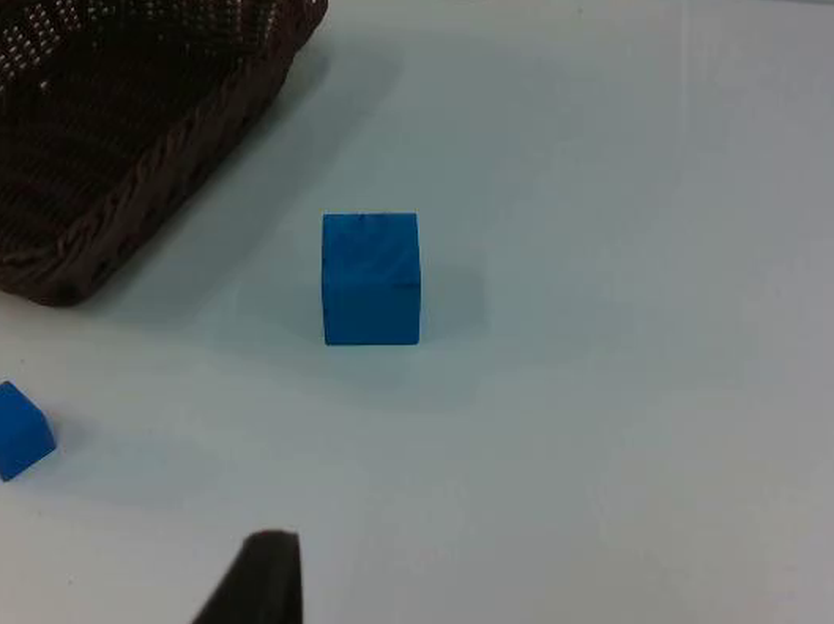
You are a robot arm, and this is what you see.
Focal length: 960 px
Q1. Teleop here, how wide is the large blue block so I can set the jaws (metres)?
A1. 0.048

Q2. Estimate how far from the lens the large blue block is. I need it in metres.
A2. 0.468

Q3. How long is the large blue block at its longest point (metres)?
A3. 0.068

